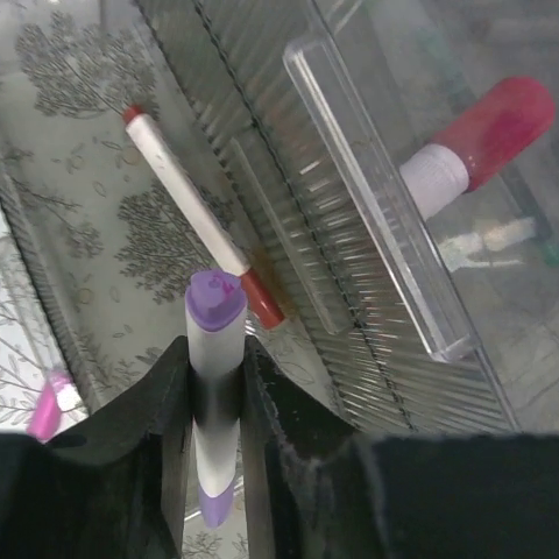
Q: Under 80 mm from my fingertips to the purple marker at (214, 326)? Answer yes or no.
A: yes
Q: Going 60 mm along the direction the fingers point: short of the red-tipped marker at (197, 216) still? Answer yes or no.
A: yes
Q: What lateral offset do the fingertips have to make up to be aligned with the red-tipped marker at (197, 216)?
A: left by 9 mm
